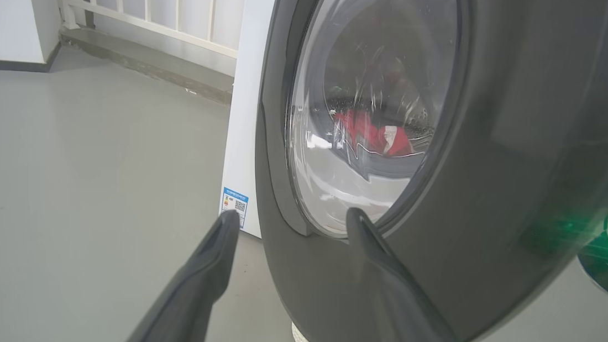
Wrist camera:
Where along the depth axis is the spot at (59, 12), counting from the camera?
1.482 meters.

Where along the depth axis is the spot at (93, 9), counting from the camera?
1.541 meters.

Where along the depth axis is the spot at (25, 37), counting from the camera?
1.151 meters.

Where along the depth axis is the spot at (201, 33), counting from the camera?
1.490 meters.

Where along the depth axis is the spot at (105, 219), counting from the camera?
0.651 meters.

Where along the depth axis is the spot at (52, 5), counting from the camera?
1.367 meters.

